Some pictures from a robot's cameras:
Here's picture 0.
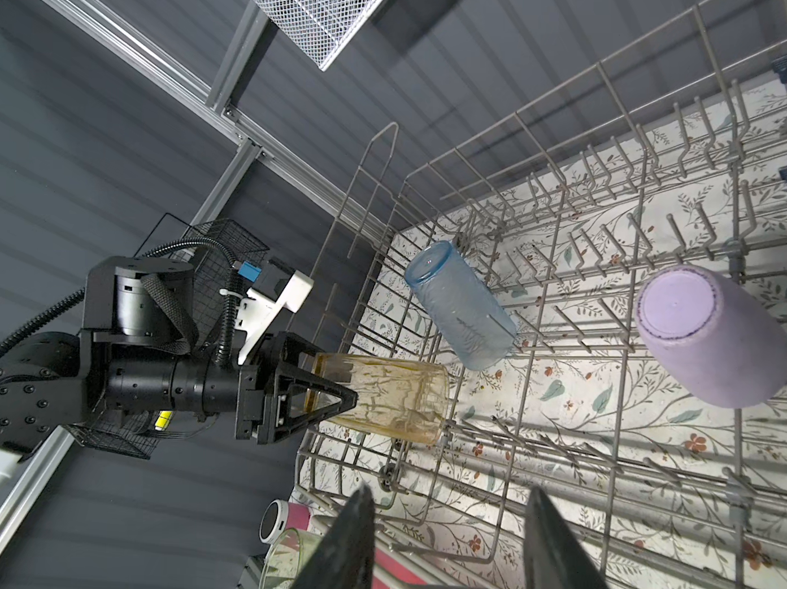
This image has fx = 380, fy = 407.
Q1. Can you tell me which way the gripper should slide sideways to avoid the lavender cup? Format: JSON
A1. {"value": "left"}

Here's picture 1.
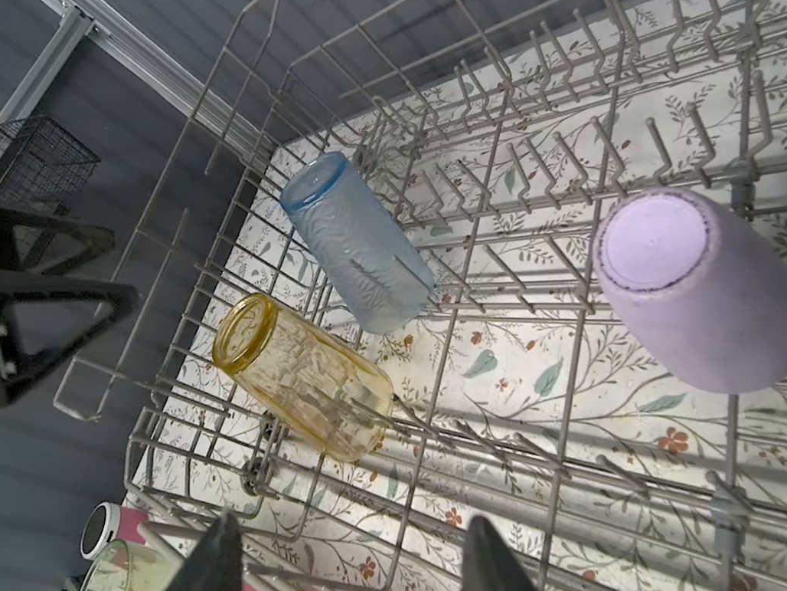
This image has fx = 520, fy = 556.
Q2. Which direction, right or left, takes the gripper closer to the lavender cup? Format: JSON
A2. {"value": "right"}

